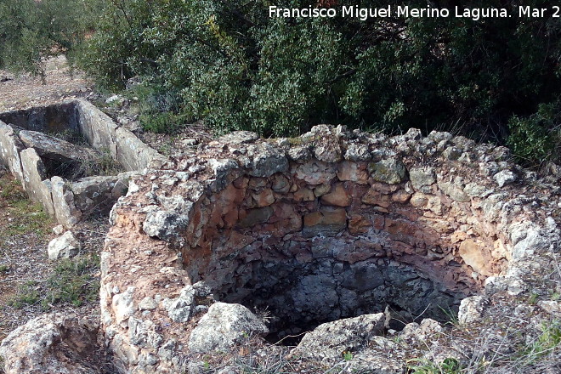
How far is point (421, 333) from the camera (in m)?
3.182
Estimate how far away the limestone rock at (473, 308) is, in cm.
327.7
